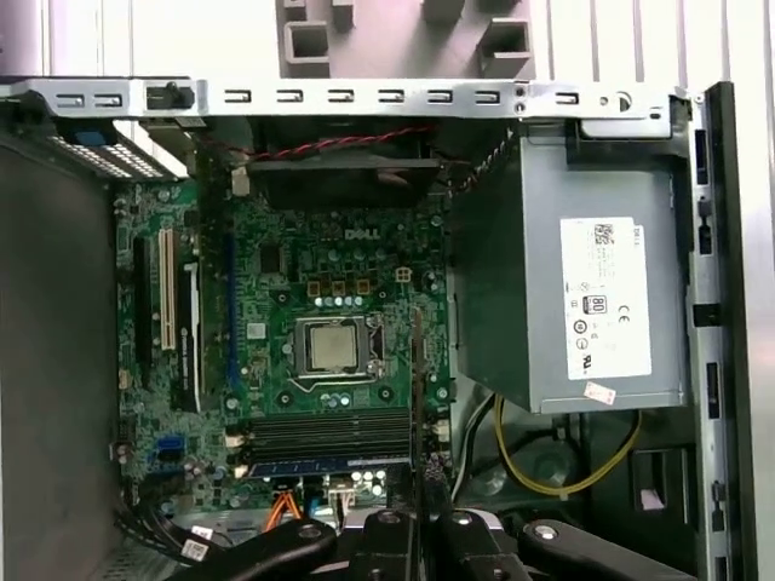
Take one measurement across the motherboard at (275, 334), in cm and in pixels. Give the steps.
Actual size ≈ 24.2 cm
Endpoints: (119, 334), (447, 335)
Apparent size = √((447 - 119)² + (335 - 334)²) = 328 px
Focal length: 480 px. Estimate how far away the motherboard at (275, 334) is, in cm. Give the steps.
Distance = focal length · actual size / apparent size = 480 · 24.2 / 328 = 35.4 cm
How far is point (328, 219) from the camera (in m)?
0.36
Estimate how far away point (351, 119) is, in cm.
21.2
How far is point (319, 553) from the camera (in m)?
0.10
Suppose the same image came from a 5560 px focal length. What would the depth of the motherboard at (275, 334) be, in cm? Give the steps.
Distance = focal length · actual size / apparent size = 5560 · 24.2 / 328 = 410.2 cm
